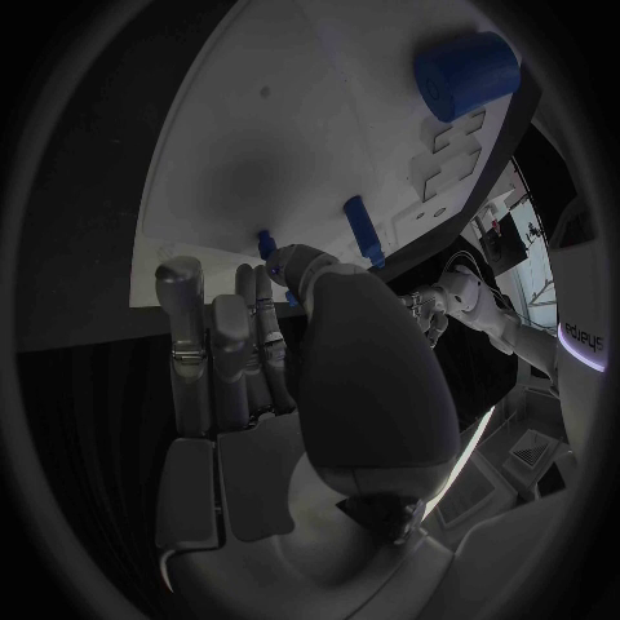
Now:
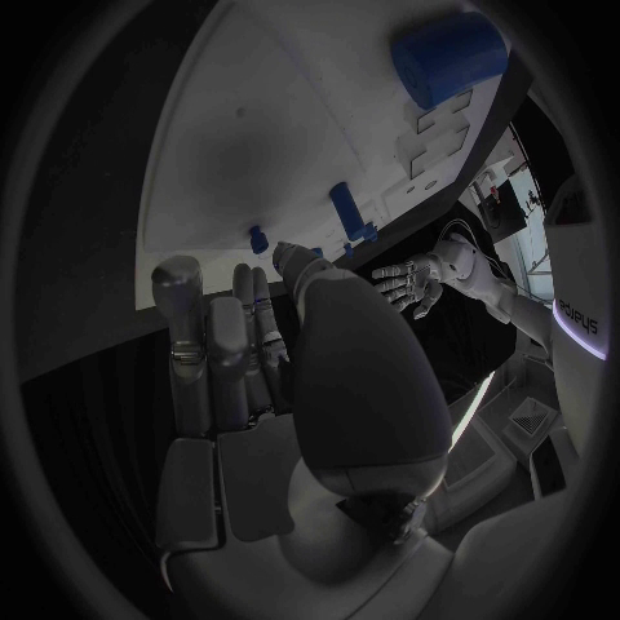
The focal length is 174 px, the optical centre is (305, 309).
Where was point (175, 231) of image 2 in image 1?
[178, 220]
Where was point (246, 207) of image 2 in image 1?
[257, 207]
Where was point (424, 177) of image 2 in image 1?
[435, 202]
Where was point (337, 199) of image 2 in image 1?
[352, 212]
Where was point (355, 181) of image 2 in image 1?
[370, 198]
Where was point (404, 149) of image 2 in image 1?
[419, 169]
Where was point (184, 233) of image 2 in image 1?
[188, 224]
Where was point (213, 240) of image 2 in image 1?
[219, 240]
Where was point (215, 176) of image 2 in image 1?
[228, 163]
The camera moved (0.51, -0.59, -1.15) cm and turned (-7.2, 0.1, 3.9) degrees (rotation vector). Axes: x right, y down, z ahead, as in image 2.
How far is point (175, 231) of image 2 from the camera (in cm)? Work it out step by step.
Match in image 1: (178, 220)
Lens distortion: too large to triangulate
Depth ≈ 7.8 cm
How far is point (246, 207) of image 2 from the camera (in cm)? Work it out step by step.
Match in image 1: (257, 207)
Lens distortion: too large to triangulate
Depth ≈ 9.7 cm
